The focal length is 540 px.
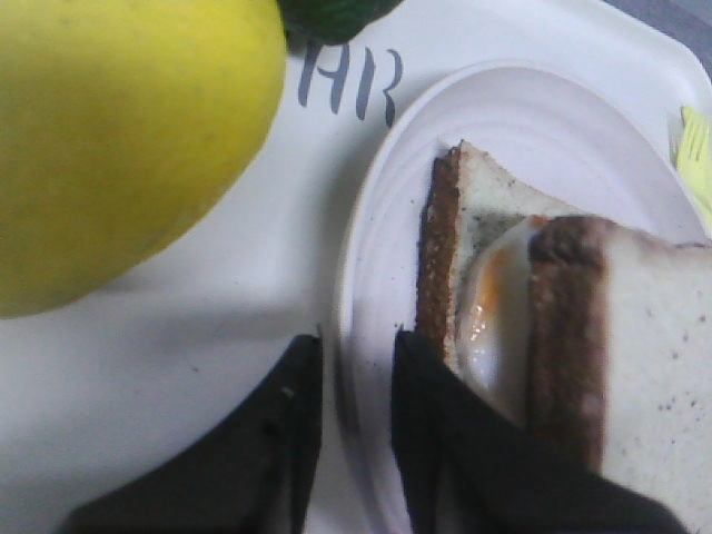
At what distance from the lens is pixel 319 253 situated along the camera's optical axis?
0.16 m

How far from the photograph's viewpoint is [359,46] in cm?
19.0

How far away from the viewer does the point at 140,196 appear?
8.9 centimetres

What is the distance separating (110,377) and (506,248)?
0.10 meters

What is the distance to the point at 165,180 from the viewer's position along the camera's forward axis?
90mm

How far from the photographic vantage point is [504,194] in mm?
172

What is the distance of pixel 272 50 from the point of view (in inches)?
4.04

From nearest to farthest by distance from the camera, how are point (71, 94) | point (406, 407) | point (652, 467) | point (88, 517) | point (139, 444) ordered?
point (88, 517) → point (71, 94) → point (406, 407) → point (139, 444) → point (652, 467)

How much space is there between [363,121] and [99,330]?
0.10 meters

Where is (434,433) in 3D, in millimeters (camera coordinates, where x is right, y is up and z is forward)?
(12, -29, 82)

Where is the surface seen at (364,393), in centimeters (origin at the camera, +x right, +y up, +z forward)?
(0.2, -4.2, 15.3)

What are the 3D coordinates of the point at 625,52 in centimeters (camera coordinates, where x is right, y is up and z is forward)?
(14.7, 10.4, 30.2)

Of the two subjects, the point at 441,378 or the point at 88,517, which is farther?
the point at 441,378

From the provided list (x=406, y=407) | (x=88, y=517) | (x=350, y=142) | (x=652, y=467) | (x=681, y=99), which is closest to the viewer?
(x=88, y=517)

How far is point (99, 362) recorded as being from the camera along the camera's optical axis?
0.12 meters

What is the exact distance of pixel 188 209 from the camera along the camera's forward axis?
0.10 meters

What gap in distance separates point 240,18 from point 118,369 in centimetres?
8.1

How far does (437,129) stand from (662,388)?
10.4cm

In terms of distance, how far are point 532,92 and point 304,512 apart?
16.6cm

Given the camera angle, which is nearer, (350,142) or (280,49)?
(280,49)

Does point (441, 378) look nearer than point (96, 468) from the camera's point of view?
Yes

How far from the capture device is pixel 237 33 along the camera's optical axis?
0.09m

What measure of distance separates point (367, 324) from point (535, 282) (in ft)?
0.16
